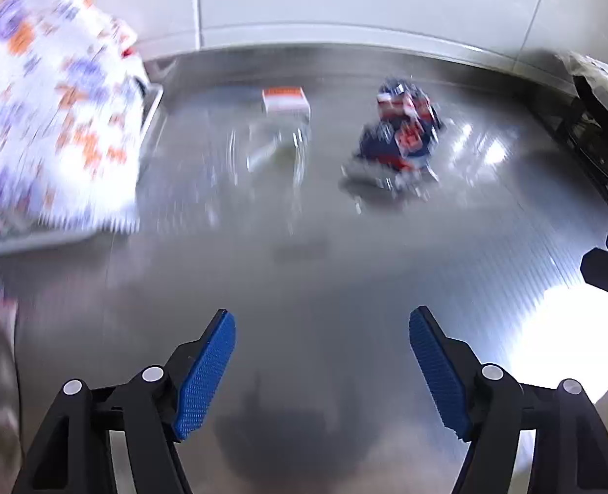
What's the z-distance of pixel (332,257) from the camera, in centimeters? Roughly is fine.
About 22 cm from the camera.
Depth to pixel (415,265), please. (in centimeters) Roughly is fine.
Somewhere near 22 cm.
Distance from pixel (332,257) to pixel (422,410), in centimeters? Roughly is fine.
Somewhere around 12 cm.
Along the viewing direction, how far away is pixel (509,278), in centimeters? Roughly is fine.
Approximately 21 cm.
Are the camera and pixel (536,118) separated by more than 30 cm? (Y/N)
Y.
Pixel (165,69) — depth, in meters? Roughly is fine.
0.35 m.
